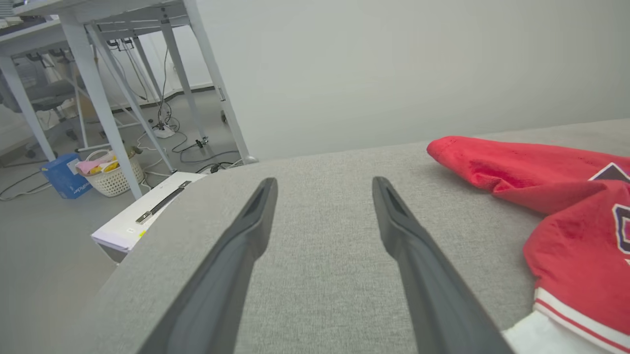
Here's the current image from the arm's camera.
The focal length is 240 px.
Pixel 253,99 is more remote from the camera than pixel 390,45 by 10.9 cm.
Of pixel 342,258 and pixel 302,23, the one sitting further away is pixel 302,23.
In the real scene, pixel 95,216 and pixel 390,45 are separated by 142.6 cm, point to point.
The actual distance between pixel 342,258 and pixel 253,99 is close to 52.8 cm.
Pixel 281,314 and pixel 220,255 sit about 17.6 cm from each other.
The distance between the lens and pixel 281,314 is 21.0 cm.
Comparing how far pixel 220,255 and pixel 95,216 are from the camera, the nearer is pixel 220,255.
